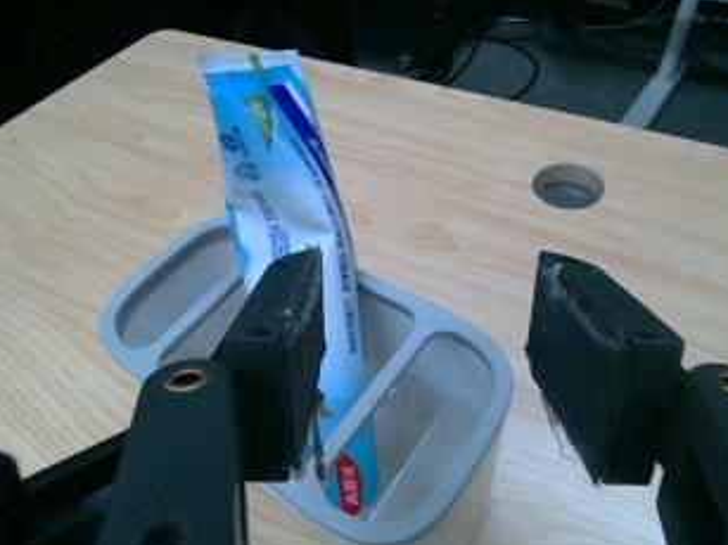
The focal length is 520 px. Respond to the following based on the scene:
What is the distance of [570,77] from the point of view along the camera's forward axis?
1.52 metres

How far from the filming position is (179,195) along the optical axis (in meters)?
0.43

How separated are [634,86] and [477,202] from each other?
4.462 feet

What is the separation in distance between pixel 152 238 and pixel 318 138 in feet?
0.88

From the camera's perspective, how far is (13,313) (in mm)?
372

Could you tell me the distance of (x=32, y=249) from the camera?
41.3cm

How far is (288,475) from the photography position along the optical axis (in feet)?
0.26

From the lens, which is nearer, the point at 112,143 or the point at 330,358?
the point at 330,358

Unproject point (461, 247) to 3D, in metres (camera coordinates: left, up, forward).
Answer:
(-0.065, 0.017, 0.342)

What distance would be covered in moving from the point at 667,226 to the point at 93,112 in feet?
1.77

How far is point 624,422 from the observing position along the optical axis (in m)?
0.07

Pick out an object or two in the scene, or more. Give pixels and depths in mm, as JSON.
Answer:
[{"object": "tube", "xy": [288, 193], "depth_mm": 164}, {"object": "holder", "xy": [451, 489], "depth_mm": 138}]

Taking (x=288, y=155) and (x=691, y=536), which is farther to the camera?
(x=288, y=155)

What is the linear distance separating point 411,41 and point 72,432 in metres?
1.50

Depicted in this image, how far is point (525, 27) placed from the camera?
1.74 metres

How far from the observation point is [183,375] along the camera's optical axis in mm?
71

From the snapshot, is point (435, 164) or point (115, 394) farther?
point (435, 164)

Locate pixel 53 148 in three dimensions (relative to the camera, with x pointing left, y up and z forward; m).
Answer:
(0.299, 0.120, 0.507)
